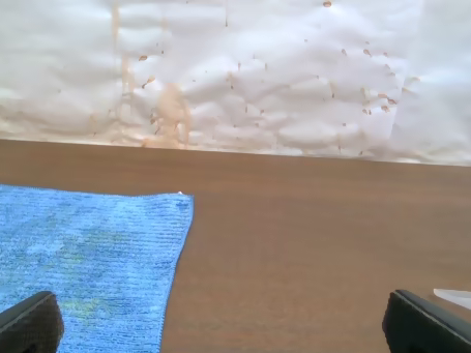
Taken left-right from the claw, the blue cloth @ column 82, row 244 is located 17 cm to the left.
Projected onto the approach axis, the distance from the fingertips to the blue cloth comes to 23 cm.
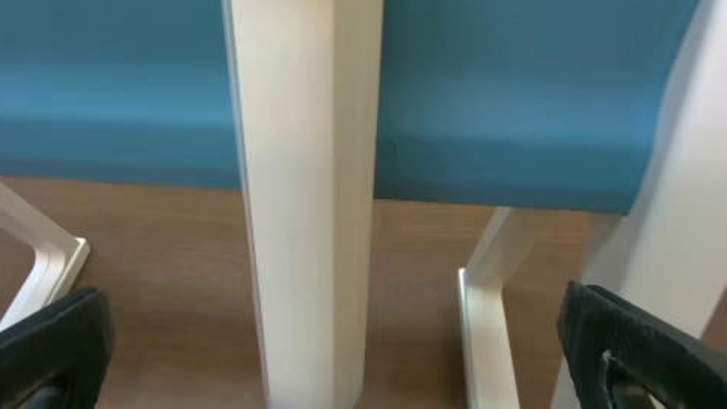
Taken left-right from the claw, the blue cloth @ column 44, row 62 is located 7 cm to the left.
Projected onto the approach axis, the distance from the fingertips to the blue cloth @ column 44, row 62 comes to 4 cm.
